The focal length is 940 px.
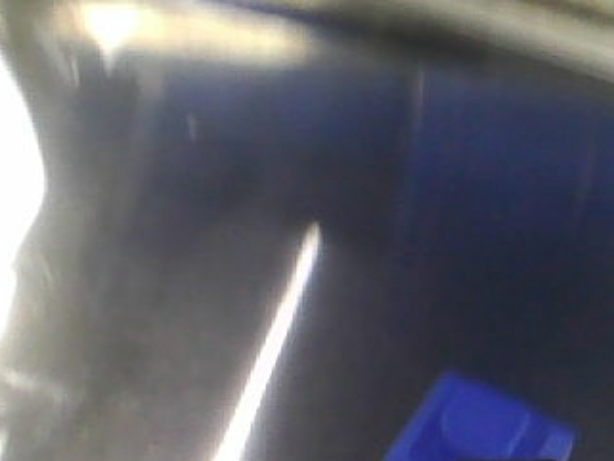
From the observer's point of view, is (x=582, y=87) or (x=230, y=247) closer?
(x=230, y=247)

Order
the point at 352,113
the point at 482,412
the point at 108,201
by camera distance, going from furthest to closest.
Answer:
the point at 352,113 → the point at 108,201 → the point at 482,412

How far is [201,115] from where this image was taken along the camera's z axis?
21.94 inches

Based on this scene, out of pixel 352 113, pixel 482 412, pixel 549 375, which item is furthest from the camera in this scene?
pixel 352 113

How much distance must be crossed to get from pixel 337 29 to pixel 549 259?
0.234 m

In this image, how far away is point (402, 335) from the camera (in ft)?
1.421

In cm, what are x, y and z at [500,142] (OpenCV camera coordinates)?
(10.7, -4.9, 54.2)

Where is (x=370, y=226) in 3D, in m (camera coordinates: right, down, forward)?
(0.032, -0.002, 0.488)

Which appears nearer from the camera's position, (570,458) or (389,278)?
(570,458)

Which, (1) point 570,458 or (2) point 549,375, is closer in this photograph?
(1) point 570,458

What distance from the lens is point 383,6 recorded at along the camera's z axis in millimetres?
596

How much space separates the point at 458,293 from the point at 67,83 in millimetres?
274

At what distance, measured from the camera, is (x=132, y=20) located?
59.8 cm

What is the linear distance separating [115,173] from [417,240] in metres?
0.169

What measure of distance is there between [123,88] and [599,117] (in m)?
0.278

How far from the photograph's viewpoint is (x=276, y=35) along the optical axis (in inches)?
24.42

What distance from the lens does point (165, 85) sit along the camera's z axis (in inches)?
22.00

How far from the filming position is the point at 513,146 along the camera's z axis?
53.9cm

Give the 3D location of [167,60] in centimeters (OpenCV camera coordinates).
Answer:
(-8.3, -10.1, 55.8)

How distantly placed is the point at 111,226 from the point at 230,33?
184 millimetres

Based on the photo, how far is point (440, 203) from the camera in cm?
50.4

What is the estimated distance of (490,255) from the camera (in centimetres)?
47.6

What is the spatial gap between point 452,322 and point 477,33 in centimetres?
21.6
